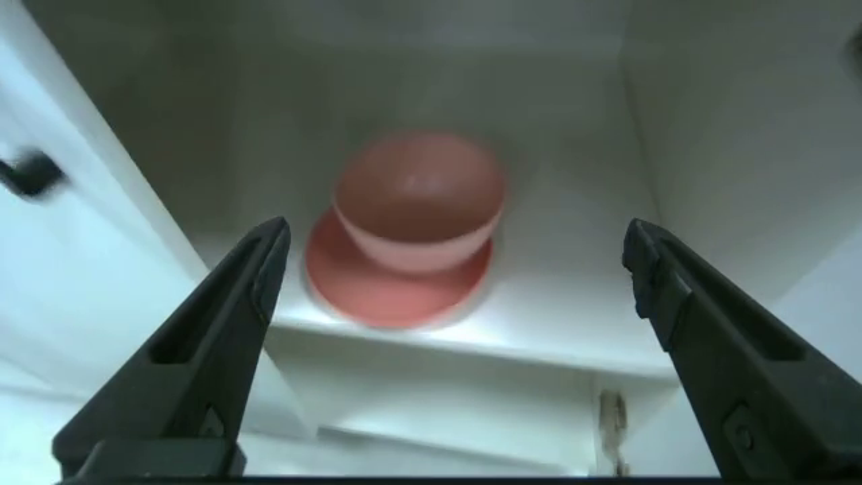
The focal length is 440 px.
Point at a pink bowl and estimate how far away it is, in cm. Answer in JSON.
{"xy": [420, 189], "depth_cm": 42.4}
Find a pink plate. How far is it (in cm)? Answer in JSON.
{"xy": [387, 298], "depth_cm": 36.8}
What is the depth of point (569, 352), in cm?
34.7
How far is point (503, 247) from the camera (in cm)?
40.4
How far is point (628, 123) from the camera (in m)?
0.504
